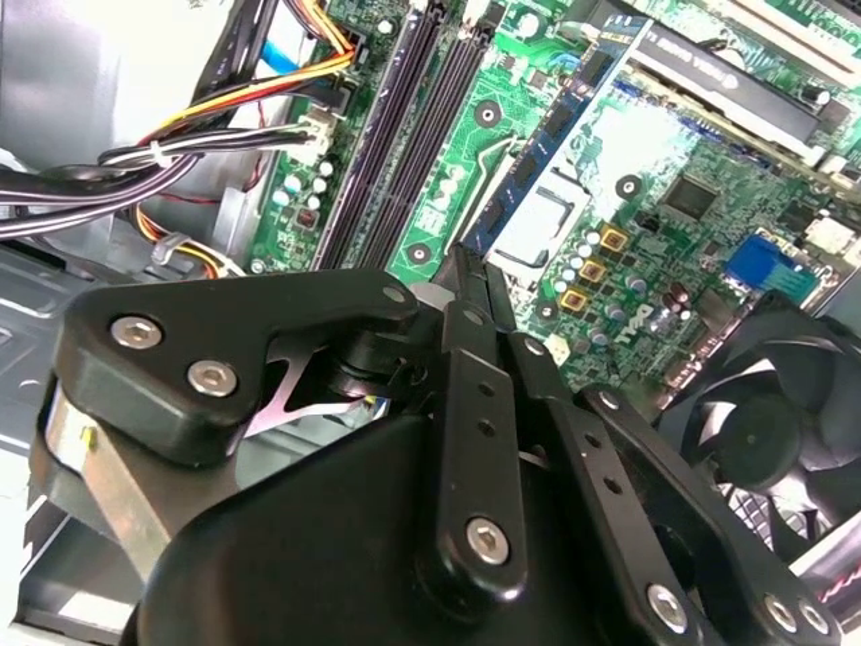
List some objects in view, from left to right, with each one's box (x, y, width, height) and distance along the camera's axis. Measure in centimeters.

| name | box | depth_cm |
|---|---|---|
| green motherboard | [249, 0, 612, 406] | 28.0 |
| black cooling fan | [658, 293, 203, 268] | 19.4 |

